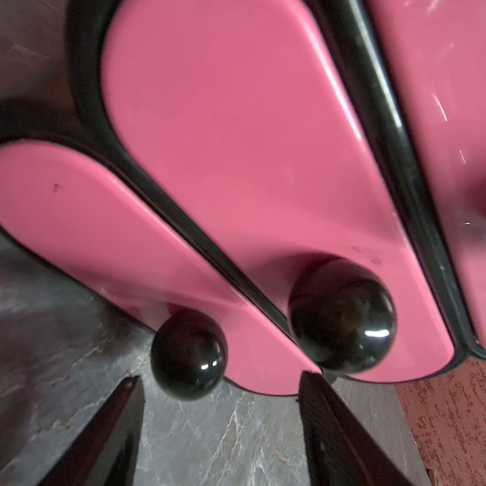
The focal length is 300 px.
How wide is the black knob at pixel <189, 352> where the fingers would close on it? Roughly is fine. 3 cm.
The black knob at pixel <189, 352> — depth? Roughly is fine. 11 cm.
